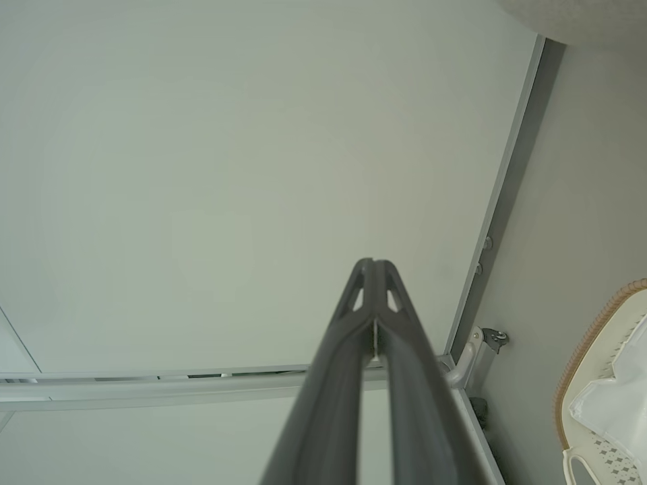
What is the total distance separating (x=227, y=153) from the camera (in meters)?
0.681

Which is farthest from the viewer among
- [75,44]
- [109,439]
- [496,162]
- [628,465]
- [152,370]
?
[152,370]

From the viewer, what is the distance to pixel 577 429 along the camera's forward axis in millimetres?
411

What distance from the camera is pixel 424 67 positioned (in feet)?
1.961

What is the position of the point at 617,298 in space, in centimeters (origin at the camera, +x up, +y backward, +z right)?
(-6.4, -33.4, 33.5)

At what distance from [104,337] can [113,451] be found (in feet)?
0.898

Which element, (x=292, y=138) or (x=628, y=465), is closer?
(x=628, y=465)

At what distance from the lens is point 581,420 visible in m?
0.408

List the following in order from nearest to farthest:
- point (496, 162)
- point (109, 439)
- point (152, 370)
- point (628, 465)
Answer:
point (628, 465)
point (496, 162)
point (109, 439)
point (152, 370)

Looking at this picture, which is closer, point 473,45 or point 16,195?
point 473,45

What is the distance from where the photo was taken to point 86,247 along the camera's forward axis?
2.493 feet

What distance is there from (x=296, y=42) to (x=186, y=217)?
16.23 inches

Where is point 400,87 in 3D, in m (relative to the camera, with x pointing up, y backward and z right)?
(0.297, -0.617, 0.149)

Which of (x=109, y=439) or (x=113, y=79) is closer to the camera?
(x=113, y=79)

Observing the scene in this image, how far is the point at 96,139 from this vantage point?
25.47 inches

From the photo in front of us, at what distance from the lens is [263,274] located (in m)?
0.828

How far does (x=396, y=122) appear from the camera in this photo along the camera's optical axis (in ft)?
2.135

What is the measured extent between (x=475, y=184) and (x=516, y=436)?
2.023 feet

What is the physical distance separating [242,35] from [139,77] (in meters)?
0.193

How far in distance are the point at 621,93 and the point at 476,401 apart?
32.34 inches

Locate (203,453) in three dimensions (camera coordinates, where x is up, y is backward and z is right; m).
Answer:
(-0.462, -0.749, -0.260)

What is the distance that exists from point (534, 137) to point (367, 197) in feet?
1.311

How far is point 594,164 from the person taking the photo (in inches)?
20.63
